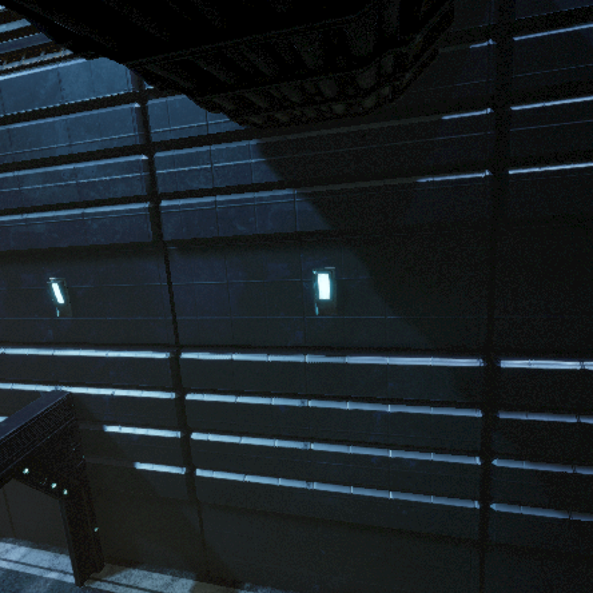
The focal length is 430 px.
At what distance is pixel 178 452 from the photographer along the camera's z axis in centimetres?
946

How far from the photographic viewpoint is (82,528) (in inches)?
400

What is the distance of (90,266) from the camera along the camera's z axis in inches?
352

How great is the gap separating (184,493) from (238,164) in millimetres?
7402

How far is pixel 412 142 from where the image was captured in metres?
7.12

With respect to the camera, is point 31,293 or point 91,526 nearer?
point 31,293

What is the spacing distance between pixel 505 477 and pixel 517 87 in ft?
21.4

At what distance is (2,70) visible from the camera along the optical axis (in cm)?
842

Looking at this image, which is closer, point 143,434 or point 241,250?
point 241,250

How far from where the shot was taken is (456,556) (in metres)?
9.07

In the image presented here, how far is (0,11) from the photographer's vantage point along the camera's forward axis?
8.09 metres

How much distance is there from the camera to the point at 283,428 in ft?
28.9

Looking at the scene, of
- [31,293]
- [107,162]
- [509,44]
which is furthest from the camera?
[31,293]

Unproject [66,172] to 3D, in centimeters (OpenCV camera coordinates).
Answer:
(-478, -256, 827)

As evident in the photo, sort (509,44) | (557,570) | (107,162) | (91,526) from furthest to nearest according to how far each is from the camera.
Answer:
(91,526), (557,570), (107,162), (509,44)

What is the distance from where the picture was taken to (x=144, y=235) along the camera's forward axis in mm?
8312

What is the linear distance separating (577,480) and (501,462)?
116cm

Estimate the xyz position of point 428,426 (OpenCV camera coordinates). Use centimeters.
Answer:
(235, 239, 827)

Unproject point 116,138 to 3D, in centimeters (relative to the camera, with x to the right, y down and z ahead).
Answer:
(-353, -309, 791)

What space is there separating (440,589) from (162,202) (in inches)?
382

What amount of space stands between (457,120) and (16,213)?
9.06 meters

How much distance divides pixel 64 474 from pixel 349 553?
6.59m

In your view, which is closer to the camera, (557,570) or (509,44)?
(509,44)
